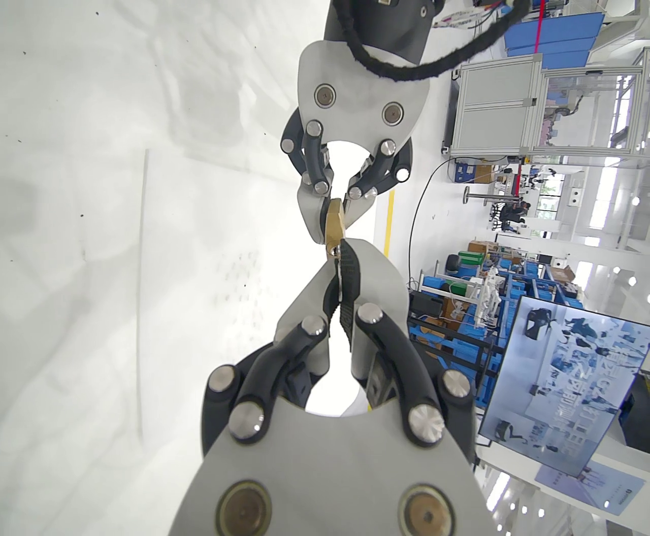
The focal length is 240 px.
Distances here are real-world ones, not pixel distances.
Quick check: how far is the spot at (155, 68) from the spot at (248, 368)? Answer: 25.5 cm
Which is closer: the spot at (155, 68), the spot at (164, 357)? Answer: the spot at (155, 68)
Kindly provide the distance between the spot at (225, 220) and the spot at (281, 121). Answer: 14.1 cm
